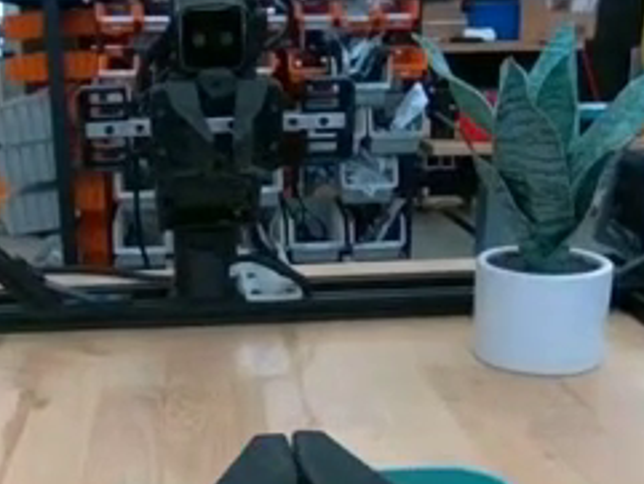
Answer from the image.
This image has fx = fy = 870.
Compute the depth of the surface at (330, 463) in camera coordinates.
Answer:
~9.2 cm
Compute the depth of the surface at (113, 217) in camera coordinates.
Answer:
~261.7 cm
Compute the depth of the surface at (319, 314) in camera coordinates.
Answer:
~75.4 cm
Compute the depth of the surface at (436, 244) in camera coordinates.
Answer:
~341.8 cm
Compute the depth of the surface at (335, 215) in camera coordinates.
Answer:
~243.2 cm
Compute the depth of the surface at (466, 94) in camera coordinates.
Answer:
~64.0 cm
